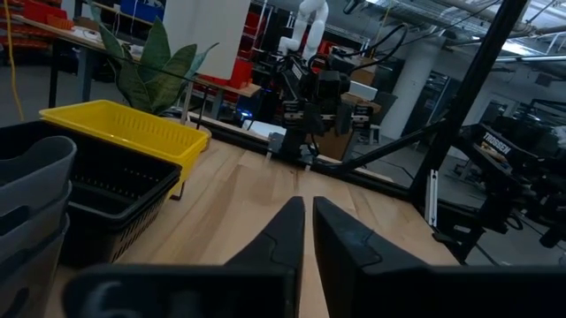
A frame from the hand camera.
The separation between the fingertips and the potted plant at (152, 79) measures 39cm.
